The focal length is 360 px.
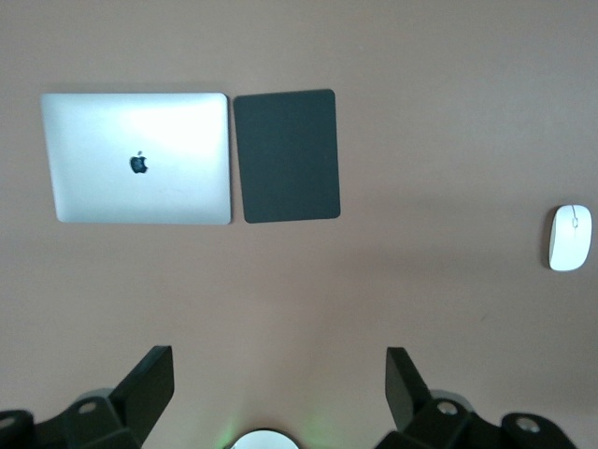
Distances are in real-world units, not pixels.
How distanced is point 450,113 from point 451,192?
0.126m

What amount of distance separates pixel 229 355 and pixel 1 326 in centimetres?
42.7

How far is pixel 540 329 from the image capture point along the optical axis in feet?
2.119

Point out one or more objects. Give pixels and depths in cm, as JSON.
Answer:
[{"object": "mouse", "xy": [569, 237], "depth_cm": 58.8}]

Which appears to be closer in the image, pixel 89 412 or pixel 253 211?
pixel 89 412

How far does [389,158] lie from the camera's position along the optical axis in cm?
59.0

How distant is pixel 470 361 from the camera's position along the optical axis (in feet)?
2.168

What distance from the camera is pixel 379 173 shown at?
59.5 cm

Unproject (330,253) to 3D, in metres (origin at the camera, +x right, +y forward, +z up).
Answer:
(0.049, 0.625, -0.042)

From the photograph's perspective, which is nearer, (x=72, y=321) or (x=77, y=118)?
(x=77, y=118)

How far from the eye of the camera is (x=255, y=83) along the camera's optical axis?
57.0cm

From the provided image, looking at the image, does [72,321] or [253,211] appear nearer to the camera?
[253,211]

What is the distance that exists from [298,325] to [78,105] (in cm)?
51.9

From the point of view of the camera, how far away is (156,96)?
574mm

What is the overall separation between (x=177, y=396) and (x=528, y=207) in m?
0.720

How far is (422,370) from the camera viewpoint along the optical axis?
66.6 cm

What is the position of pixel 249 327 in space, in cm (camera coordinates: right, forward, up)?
(-9.6, 65.7, -18.0)

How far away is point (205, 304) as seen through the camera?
649mm
